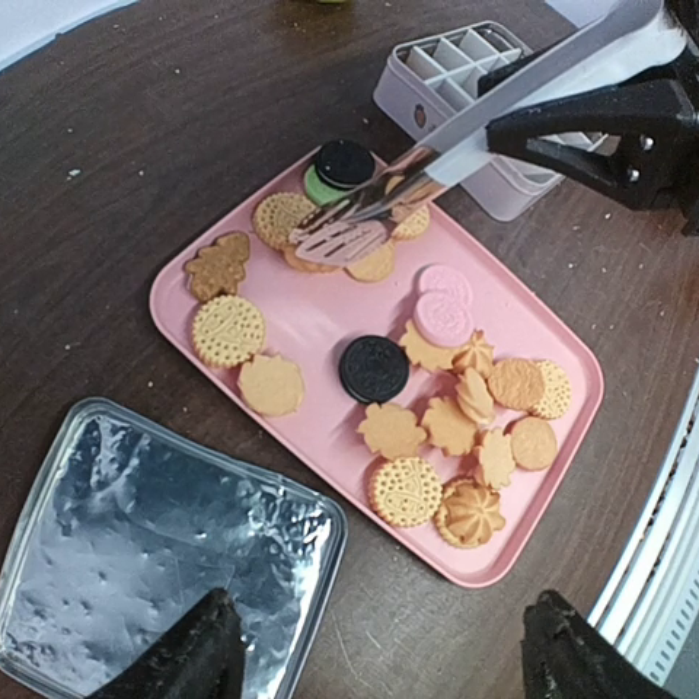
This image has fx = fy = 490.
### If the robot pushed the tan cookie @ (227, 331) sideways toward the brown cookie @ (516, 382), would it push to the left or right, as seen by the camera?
right

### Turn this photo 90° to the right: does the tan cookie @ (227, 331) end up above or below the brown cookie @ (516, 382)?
above

